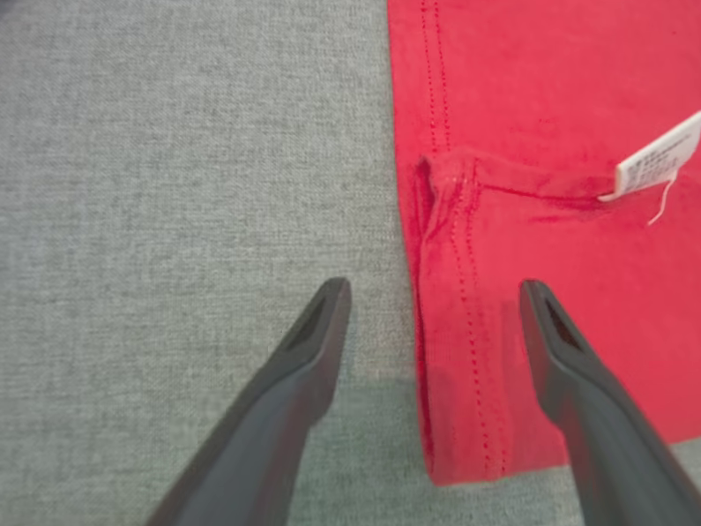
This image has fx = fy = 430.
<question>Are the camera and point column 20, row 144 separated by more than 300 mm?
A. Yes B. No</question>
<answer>B.</answer>
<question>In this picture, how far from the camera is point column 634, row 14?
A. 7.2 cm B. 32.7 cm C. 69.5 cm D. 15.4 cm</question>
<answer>D.</answer>
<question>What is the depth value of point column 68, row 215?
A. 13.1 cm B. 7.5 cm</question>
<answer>A.</answer>
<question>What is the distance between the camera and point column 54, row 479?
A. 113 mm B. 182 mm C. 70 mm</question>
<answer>A.</answer>
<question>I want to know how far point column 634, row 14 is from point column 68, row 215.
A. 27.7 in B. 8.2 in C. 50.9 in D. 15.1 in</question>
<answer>B.</answer>
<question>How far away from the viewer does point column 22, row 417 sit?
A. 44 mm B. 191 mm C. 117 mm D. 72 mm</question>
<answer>C.</answer>
